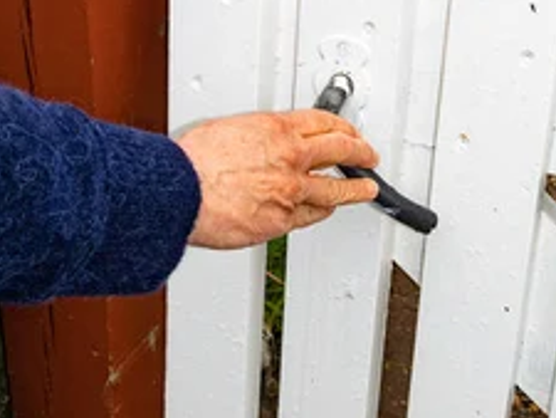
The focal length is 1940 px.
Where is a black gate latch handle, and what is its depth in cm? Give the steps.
Location: (369, 174)
Edges: (327, 82), (421, 233)
Size in the image = sqrt((421 - 327)**2 + (233 - 82)**2) = 178 px
Real size ~ 12.9 cm
Distance from the camera = focal length * real size / size in the image = 1940 * 12.9 / 178 = 140.6 cm
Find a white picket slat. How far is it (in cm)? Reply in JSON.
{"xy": [334, 293], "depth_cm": 149.4}
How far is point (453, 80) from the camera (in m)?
1.391
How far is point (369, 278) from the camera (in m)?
1.476
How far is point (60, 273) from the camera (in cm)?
124.6
